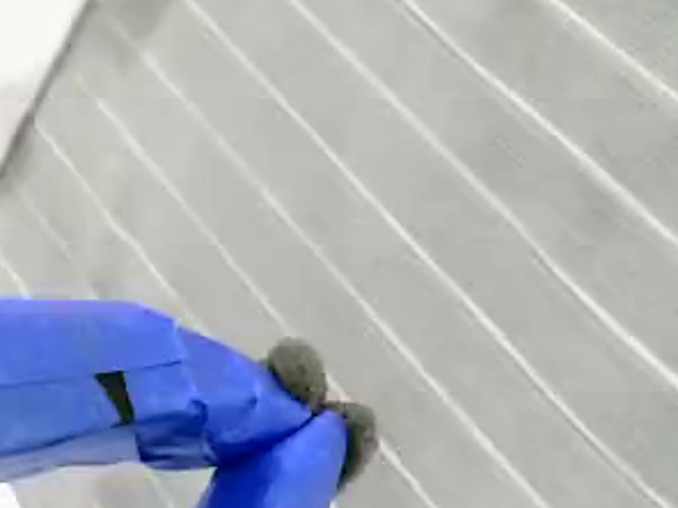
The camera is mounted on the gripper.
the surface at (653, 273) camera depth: 209 millimetres
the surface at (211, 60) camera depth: 289 millimetres
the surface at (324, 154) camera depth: 263 millimetres
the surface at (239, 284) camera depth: 276 millimetres
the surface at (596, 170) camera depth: 218 millimetres
